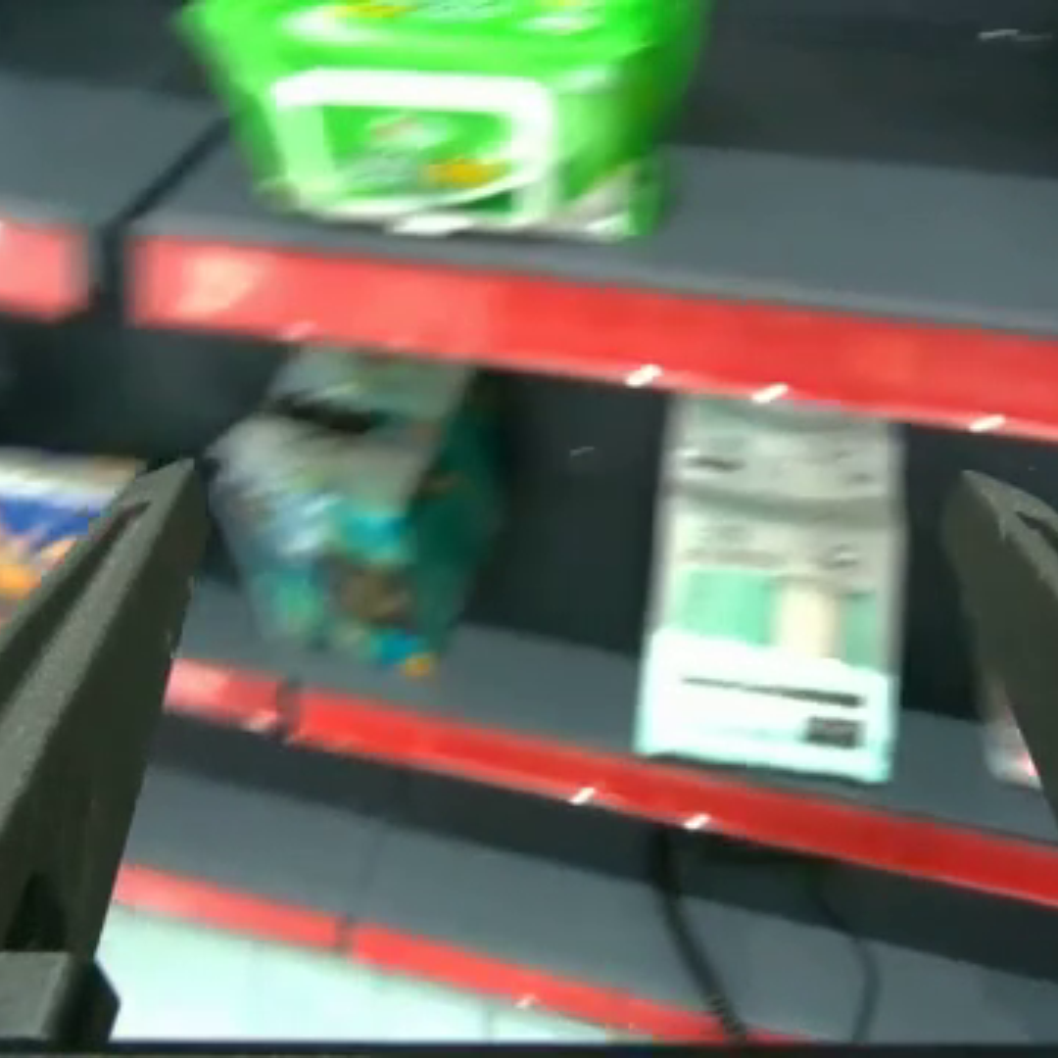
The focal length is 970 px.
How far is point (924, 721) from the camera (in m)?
0.711
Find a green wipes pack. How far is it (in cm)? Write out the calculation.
Position in the image: (454, 101)
Opposite edges: (233, 120), (668, 120)
Apparent span = 668 - 233 = 435 px
Actual span ~ 19.0 cm
Depth = focal length * actual span / apparent span = 970 * 19.0 / 435 = 42.4 cm
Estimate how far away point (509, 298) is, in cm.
42.8
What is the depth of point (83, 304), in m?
0.465
